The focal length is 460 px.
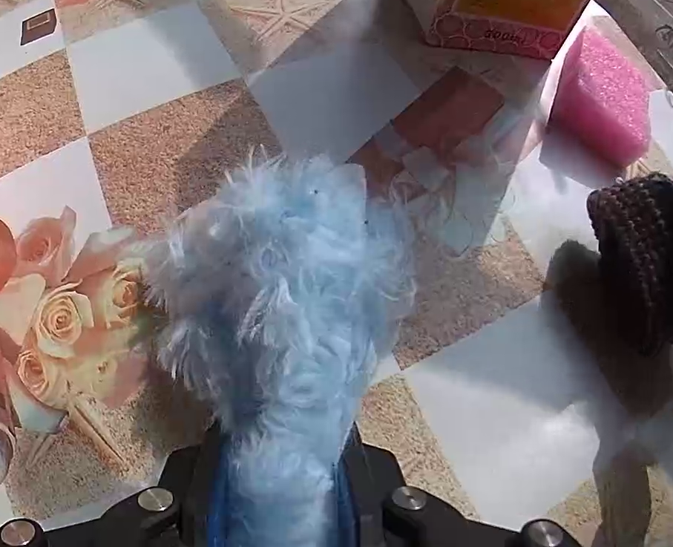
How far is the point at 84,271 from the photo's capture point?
0.135 meters

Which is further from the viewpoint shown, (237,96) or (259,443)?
(237,96)

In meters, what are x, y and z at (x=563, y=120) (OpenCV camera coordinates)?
(0.107, -0.071, 0.187)

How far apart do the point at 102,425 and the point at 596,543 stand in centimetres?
17.1

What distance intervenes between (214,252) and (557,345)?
0.120 meters

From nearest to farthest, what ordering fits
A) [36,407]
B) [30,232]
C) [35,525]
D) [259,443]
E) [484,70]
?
[35,525] → [259,443] → [36,407] → [30,232] → [484,70]

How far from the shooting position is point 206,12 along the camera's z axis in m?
0.185

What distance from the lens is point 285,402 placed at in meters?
0.092

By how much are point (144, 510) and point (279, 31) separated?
0.192 metres

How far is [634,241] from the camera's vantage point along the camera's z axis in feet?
0.429

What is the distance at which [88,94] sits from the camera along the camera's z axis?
160 mm

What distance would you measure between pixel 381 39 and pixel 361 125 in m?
0.056

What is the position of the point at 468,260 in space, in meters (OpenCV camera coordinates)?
(0.046, -0.005, 0.155)

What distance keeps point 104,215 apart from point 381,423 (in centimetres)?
11.4

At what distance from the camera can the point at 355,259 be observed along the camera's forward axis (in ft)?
0.339

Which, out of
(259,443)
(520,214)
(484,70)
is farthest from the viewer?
(484,70)

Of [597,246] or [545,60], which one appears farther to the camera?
[545,60]

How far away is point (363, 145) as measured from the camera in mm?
167

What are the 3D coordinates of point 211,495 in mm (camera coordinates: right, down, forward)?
(-23, 42, 77)

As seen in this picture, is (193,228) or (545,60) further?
(545,60)

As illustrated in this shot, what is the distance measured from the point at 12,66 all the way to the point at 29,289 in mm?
123

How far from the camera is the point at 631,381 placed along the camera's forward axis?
0.477ft

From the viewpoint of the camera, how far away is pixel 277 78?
174mm
